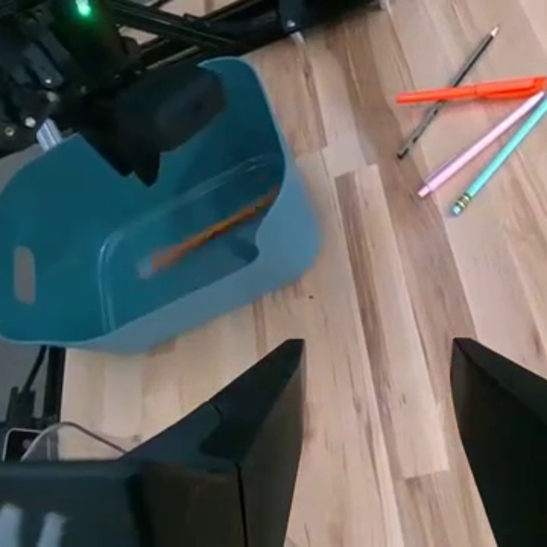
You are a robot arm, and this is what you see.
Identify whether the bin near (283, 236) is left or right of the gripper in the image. left
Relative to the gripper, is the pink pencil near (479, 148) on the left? no
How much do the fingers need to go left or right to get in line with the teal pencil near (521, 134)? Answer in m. 0.153 meters to the right
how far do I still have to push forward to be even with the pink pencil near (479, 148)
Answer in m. 0.362 meters
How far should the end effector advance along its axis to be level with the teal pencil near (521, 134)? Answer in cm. 35.8 centimeters
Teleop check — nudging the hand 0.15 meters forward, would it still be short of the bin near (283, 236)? yes
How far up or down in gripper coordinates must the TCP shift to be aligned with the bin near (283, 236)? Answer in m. 0.051 meters down
